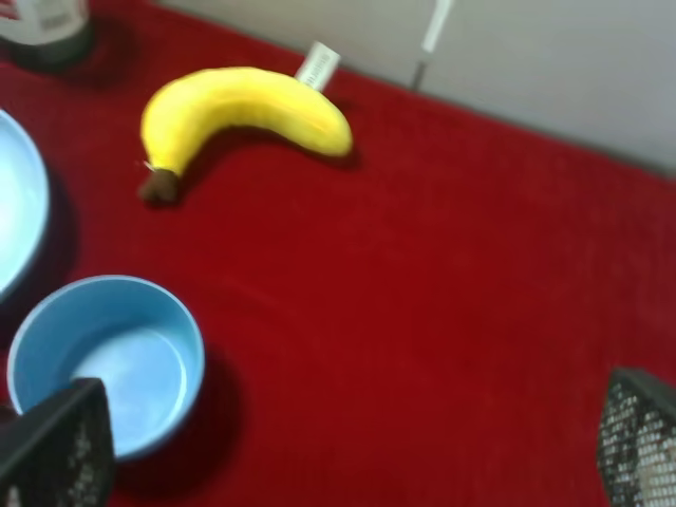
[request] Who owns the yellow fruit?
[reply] The photo can't tell me who owns it.
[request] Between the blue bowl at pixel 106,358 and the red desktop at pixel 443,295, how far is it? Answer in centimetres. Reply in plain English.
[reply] The distance is about 25.6 cm.
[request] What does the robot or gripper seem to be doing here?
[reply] Possibly reaching for tabletop items
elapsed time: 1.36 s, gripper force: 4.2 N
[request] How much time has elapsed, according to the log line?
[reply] 1.36 s
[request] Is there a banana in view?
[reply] Yes, there is
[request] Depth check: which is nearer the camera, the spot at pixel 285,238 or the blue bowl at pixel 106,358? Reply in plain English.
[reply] The blue bowl at pixel 106,358 is the nearer one.
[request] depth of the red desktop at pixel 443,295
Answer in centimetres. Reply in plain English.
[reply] I'd say 51.5 cm.
